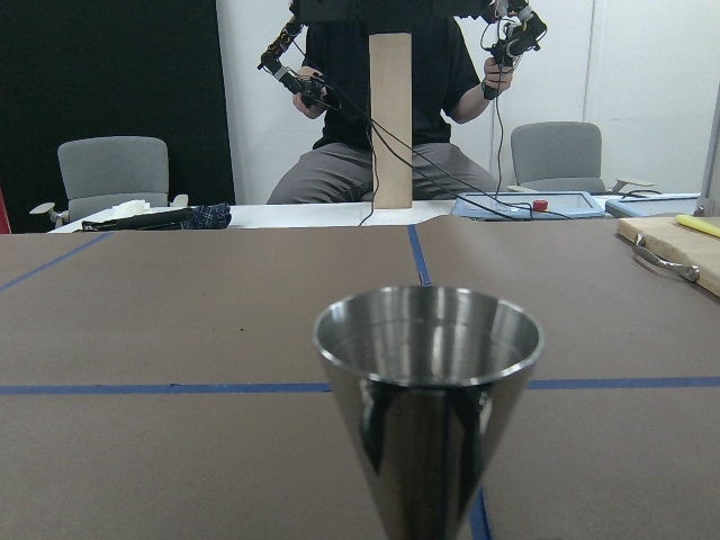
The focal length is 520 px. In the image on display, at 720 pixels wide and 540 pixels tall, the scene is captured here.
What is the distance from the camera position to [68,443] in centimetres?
27.0

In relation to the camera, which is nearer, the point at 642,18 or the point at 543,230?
the point at 543,230

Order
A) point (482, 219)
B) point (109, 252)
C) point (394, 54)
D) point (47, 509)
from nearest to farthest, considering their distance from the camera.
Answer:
point (47, 509)
point (109, 252)
point (482, 219)
point (394, 54)

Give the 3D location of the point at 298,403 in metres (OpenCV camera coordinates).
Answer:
(-0.035, 0.074, 0.297)

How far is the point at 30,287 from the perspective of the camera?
19.89 inches

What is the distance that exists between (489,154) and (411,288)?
8.308ft

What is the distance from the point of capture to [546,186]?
2316 mm

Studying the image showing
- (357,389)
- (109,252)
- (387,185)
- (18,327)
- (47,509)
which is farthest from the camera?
(387,185)

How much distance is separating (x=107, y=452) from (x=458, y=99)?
1591mm

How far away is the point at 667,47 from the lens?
2.362 metres

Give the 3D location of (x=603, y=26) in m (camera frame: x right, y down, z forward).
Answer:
(1.088, -1.105, 2.335)

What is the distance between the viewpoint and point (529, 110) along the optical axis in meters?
2.463

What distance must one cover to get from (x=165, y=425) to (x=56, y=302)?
254 mm

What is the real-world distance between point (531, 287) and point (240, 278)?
0.889 ft

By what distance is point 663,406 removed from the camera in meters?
0.280

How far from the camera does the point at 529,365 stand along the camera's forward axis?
9.9cm

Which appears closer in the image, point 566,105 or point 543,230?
point 543,230

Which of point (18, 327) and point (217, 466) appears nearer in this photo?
point (217, 466)

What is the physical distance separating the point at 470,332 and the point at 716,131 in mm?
671

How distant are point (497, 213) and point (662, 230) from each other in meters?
0.516

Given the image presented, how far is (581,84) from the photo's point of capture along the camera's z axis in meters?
2.419

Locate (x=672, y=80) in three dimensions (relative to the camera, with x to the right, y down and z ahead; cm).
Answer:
(144.0, -89.0, 240.7)

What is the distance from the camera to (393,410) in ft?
0.322
